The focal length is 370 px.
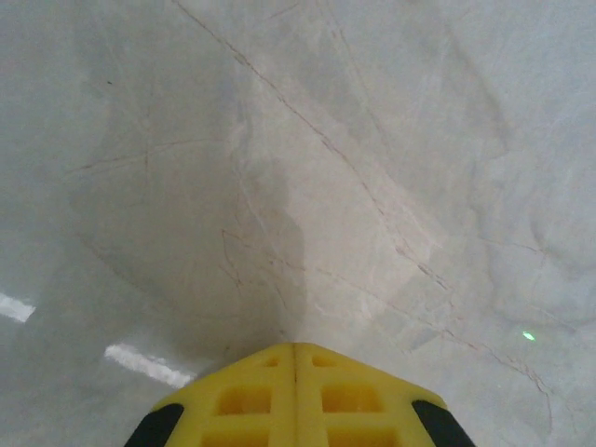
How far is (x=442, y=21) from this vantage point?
0.078 m

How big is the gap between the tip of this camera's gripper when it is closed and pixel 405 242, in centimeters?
4.2

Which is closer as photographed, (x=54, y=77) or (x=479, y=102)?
(x=54, y=77)

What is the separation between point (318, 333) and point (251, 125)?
5.8 centimetres

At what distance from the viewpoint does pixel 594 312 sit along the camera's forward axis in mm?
133

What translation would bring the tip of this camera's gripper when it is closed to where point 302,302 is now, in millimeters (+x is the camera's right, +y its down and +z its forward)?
(2, -15, 1)

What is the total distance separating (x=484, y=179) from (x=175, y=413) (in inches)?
3.57

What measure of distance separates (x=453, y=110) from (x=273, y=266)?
0.057 m

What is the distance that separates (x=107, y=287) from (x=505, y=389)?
14.1 centimetres

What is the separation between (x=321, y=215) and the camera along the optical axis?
0.284 feet

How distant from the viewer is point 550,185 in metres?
0.104

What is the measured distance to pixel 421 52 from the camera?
3.12 inches

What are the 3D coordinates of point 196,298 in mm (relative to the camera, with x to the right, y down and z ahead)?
(-23, 17, 85)

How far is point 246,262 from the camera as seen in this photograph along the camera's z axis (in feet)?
0.280

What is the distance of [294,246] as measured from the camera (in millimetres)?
88

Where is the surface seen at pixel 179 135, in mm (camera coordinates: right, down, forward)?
(-22, -17, 71)

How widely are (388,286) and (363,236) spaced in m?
0.018

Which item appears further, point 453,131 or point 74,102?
point 453,131

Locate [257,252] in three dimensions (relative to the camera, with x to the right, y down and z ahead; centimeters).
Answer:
(-0.8, 0.7, 8.5)

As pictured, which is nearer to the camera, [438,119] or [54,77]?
[54,77]

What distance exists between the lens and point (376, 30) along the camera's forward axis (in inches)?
2.95

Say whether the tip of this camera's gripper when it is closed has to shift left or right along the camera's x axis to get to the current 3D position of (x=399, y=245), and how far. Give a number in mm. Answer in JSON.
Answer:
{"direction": "right", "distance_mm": 27}

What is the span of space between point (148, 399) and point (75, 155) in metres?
0.062

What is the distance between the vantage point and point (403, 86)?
0.081 meters

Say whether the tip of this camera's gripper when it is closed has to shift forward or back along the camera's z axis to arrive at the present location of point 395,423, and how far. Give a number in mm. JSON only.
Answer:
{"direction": "back", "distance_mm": 35}
